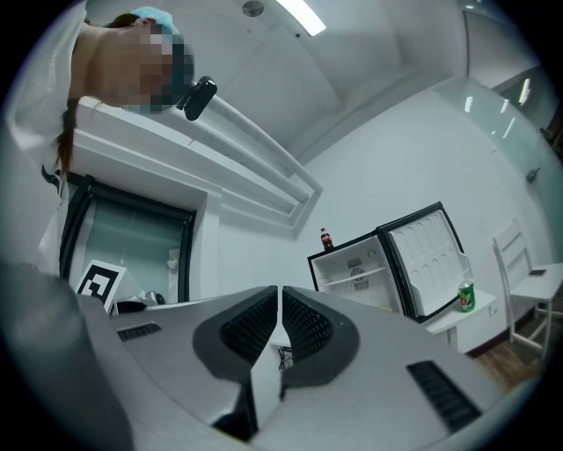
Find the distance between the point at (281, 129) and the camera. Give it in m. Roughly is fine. 1.6 m
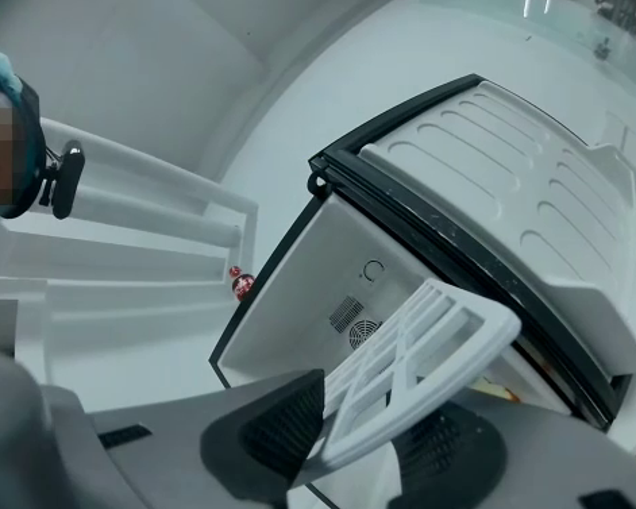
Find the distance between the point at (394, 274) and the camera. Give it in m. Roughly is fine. 0.4 m
